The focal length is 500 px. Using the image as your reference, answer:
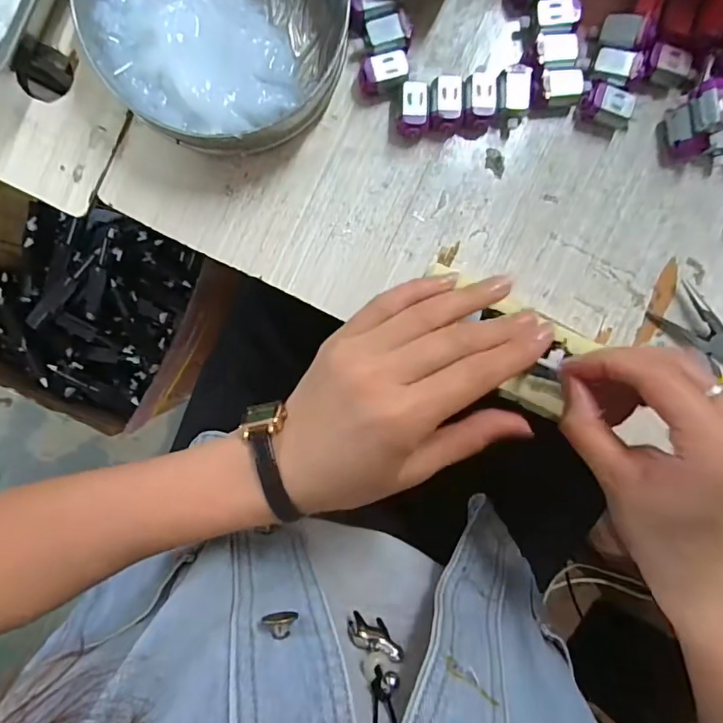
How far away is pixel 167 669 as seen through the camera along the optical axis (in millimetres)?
196

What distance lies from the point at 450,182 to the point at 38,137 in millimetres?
247

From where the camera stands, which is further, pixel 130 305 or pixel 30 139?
pixel 130 305

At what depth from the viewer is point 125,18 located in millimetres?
279

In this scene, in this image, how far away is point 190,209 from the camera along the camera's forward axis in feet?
0.99

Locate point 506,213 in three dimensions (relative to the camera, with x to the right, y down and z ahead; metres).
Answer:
(0.089, -0.091, 0.309)

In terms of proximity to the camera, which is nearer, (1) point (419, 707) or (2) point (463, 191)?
(1) point (419, 707)

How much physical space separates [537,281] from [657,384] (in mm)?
113

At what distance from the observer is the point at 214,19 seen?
0.916 feet

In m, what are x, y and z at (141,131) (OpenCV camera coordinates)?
(-0.131, -0.137, 0.298)

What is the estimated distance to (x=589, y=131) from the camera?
0.31 m

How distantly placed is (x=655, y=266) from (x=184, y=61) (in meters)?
0.30

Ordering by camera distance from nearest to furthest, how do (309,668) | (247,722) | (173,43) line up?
(247,722) → (309,668) → (173,43)

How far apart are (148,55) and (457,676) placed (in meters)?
0.35

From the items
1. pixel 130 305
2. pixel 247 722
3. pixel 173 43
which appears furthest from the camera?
pixel 130 305

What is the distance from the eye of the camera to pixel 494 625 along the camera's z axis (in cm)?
29.4

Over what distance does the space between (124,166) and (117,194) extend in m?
0.02

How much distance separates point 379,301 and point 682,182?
0.734ft

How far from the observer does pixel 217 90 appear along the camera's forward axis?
0.28 m

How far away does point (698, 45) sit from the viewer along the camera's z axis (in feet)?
0.98

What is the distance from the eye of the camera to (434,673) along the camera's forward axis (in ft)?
0.72

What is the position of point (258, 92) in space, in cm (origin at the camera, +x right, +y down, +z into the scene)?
(-5.9, -15.4, 28.7)

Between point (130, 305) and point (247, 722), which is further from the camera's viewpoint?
point (130, 305)
